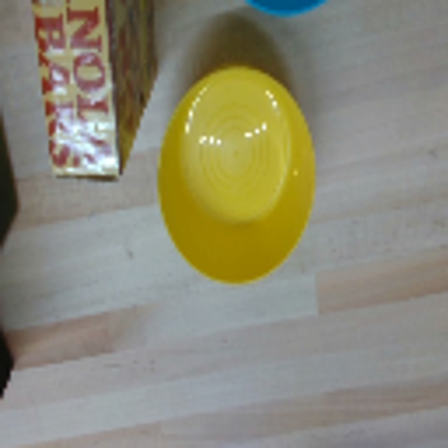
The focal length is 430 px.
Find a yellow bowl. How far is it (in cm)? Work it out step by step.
Pixel: (239, 173)
Edges: (159, 175), (313, 175)
Apparent span = 313 − 159 = 154 px
Physical span ≈ 11.1 cm
Distance from the camera = focal length × physical span / apparent span = 430 × 11.1 / 154 = 31.0 cm
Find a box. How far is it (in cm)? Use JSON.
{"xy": [96, 89], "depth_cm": 19.8}
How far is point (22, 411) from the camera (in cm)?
43.8
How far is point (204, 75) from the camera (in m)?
0.324
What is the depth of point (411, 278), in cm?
38.9
